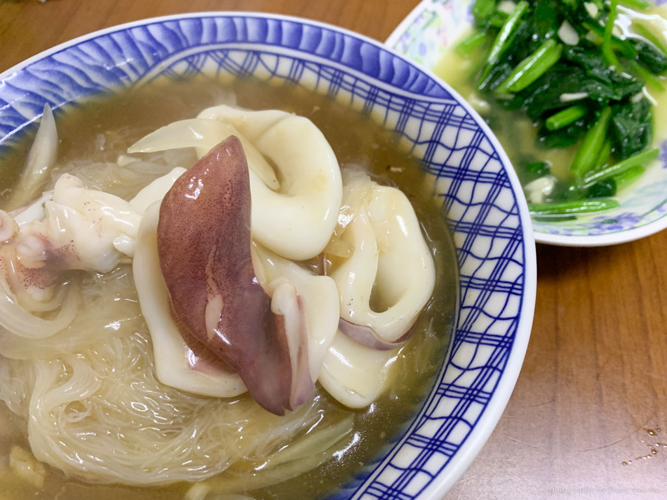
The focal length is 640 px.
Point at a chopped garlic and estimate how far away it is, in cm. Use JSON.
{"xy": [27, 467], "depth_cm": 17.8}
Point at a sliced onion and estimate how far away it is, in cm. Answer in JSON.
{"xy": [36, 163], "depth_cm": 21.4}
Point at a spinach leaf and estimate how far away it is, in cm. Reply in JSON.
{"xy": [631, 128], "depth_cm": 28.2}
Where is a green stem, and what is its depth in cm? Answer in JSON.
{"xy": [572, 206], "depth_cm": 26.0}
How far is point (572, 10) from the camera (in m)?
0.312
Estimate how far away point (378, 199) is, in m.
0.196
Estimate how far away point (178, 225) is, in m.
0.158
